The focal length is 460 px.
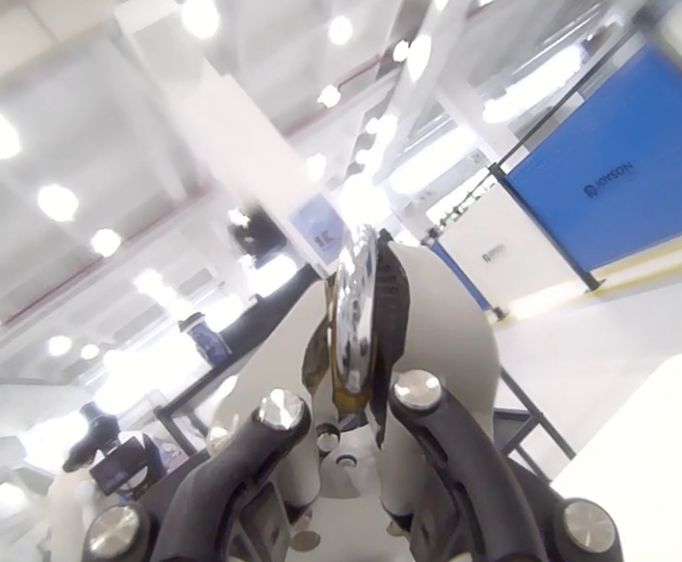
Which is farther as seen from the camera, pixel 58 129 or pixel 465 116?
pixel 465 116

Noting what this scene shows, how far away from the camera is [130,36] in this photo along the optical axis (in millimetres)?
3038

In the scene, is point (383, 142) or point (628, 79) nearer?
point (628, 79)

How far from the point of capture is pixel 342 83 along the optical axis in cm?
550.0

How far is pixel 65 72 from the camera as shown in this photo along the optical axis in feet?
11.340

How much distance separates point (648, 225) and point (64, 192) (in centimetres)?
476.4

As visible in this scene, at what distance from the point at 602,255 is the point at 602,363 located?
1.068 metres

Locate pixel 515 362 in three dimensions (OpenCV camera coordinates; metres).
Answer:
(1.297, 0.620, 3.395)

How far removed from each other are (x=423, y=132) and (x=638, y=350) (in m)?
4.787

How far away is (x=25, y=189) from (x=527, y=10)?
6006mm

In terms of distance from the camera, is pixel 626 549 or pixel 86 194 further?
pixel 86 194

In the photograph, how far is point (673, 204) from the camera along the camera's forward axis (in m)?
2.391

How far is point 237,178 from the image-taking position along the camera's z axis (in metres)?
3.714

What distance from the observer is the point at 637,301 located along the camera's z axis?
255.4 cm

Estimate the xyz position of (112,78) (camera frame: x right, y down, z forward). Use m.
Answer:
(-1.836, -1.616, 3.759)

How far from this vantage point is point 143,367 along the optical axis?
630.4 cm

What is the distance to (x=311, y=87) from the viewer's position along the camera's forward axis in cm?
524.2

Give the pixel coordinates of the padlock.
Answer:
[355, 304]
